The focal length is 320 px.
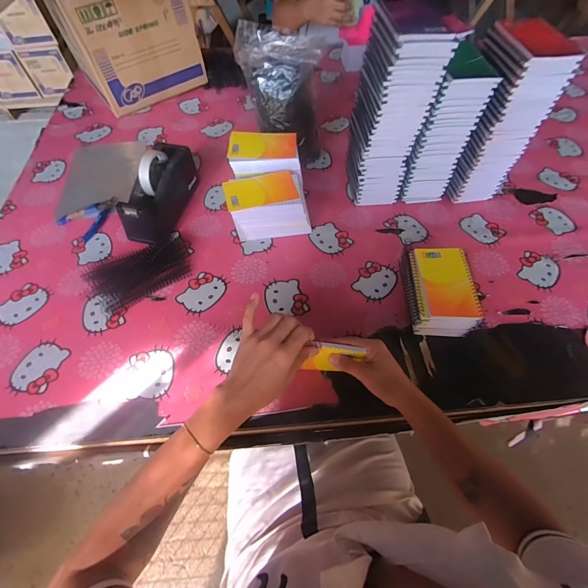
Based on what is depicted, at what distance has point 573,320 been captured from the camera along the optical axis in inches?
22.71

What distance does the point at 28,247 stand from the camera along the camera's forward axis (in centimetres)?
64.6

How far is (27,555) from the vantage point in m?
1.120

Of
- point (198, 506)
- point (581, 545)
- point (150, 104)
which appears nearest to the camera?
point (581, 545)

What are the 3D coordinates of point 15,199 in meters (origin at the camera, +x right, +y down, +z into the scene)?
(-0.621, -0.210, 0.718)

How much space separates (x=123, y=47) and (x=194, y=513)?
1.450 metres

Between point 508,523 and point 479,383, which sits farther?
point 479,383

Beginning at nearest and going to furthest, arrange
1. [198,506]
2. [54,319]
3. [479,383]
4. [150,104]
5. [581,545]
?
[581,545] → [479,383] → [54,319] → [150,104] → [198,506]

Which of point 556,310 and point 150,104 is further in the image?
point 150,104

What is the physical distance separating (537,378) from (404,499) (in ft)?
1.000

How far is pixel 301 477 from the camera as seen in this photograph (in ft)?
1.849

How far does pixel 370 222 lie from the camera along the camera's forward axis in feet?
2.239

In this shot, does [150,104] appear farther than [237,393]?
Yes

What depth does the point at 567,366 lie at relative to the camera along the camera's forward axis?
0.531 meters

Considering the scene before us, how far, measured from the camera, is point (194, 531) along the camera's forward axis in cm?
114.1

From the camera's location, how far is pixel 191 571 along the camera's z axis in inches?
42.80

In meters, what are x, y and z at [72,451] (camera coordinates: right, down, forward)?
(-0.322, 0.228, 0.468)

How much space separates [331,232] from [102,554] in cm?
58.1

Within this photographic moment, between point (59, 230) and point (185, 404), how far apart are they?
0.470 meters

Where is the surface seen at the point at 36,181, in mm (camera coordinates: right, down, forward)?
(-601, -261, 752)

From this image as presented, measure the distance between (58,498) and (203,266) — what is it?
47.22 inches

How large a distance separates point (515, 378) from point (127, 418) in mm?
605

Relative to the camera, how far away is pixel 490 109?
0.553 m
